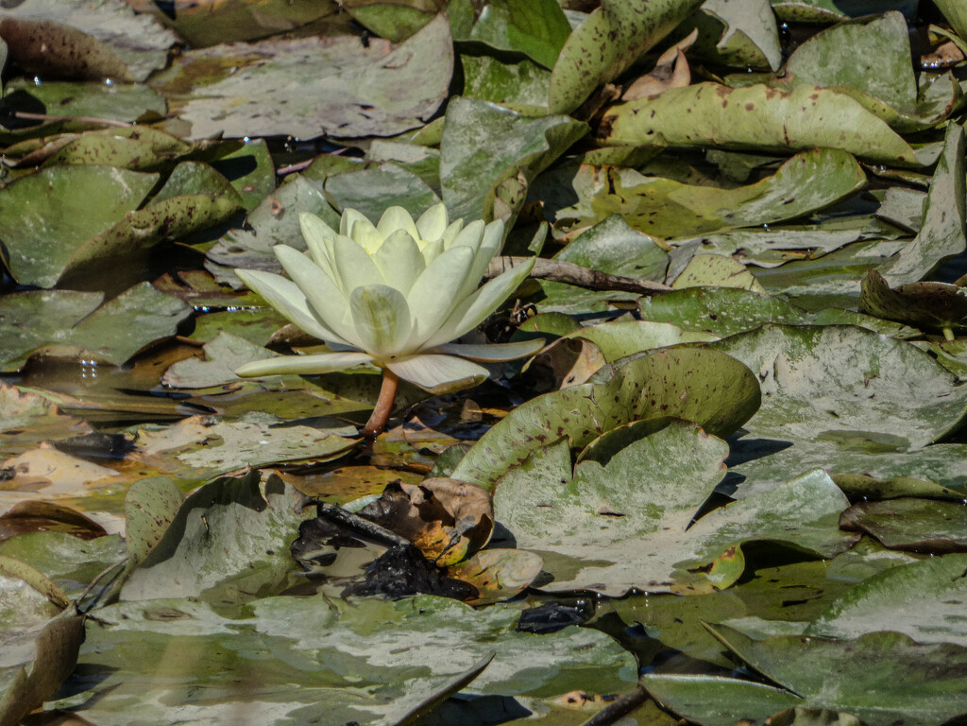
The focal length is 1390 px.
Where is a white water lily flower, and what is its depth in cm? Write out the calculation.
Pixel: (393, 297)
Edge pixels: (239, 277), (506, 297)
Span in the image = sqrt((506 - 239)^2 + (297 - 277)^2) = 268 px
Actual span ≈ 12.2 cm
Depth = focal length * actual span / span in the image = 1390 * 12.2 / 268 = 63.3 cm
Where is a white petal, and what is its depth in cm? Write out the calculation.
Pixel: (302, 364)
Edge pixels: (235, 371), (371, 358)
Span in the image = sqrt((371 - 235)^2 + (371 - 358)^2) = 137 px
Actual span ≈ 6.3 cm
Depth = focal length * actual span / span in the image = 1390 * 6.3 / 137 = 63.9 cm
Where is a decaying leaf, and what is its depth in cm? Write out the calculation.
Pixel: (436, 517)
Edge pixels: (367, 505), (492, 527)
Span in the image = sqrt((492 - 367)^2 + (527 - 505)^2) = 127 px
Actual span ≈ 5.2 cm
Depth = focal length * actual span / span in the image = 1390 * 5.2 / 127 = 56.9 cm
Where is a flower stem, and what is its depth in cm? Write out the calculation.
Pixel: (381, 405)
Edge pixels: (370, 437), (394, 372)
Span in the image = sqrt((394 - 370)^2 + (437 - 372)^2) = 69 px
Actual span ≈ 3.2 cm
Depth = focal length * actual span / span in the image = 1390 * 3.2 / 69 = 64.5 cm
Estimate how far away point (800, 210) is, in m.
0.80
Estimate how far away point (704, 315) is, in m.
0.69
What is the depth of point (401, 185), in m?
0.85
